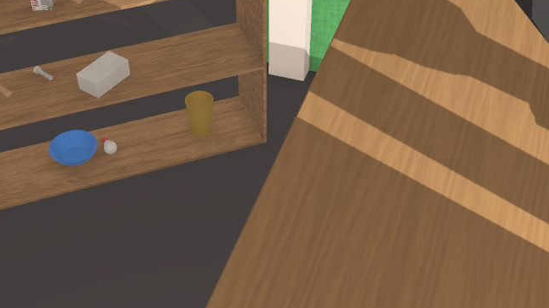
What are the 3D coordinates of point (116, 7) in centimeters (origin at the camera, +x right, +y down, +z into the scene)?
(-31.3, -29.1, 155.3)

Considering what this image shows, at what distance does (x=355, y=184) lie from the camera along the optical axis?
2.394 feet

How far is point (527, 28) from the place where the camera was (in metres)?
0.912

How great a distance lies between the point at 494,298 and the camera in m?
0.638

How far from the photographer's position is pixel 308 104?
2.667 ft

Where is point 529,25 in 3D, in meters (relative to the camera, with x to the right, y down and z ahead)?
(0.291, -0.147, 0.916)

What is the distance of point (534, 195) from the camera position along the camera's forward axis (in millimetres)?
721

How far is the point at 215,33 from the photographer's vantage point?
1.885 meters

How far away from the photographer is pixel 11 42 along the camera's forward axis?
2.258 metres

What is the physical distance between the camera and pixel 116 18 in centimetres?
234.6

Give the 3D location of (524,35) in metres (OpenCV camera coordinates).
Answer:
(0.281, -0.134, 0.903)

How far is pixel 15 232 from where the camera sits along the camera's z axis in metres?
1.736
